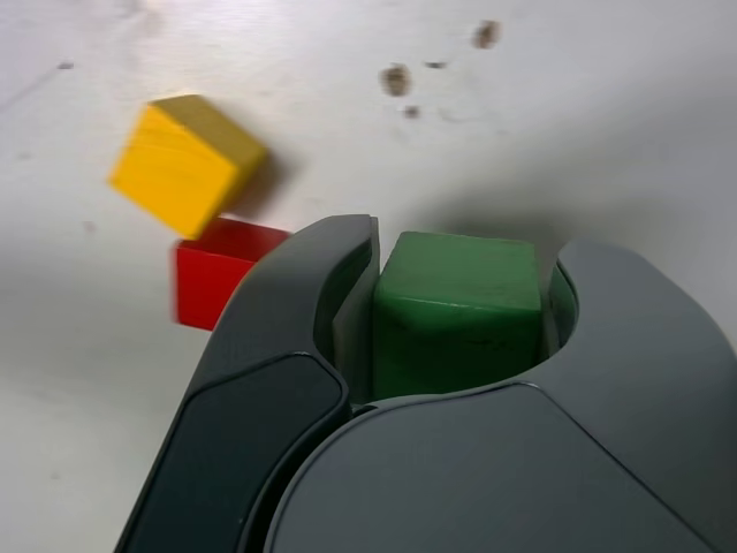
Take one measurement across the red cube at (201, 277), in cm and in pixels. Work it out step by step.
Actual size ≈ 5.1 cm
Opposite edges: (175, 310), (246, 223)
Apparent size = √((246 - 175)² + (310 - 223)²) = 112 px
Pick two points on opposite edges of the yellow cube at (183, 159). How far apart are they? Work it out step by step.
Actual size ≈ 5.2 cm
Opposite edges: (146, 209), (220, 113)
Apparent size = √((220 - 146)² + (209 - 113)²) = 121 px
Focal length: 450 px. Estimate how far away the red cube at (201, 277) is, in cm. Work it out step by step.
Distance from the camera = focal length · actual size / apparent size = 450 · 5.1 / 112 = 20.5 cm
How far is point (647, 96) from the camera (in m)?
0.18
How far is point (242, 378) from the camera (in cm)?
7.4
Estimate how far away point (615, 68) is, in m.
0.18
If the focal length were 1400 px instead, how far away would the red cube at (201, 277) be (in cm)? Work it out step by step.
Distance from the camera = focal length · actual size / apparent size = 1400 · 5.1 / 112 = 63.7 cm
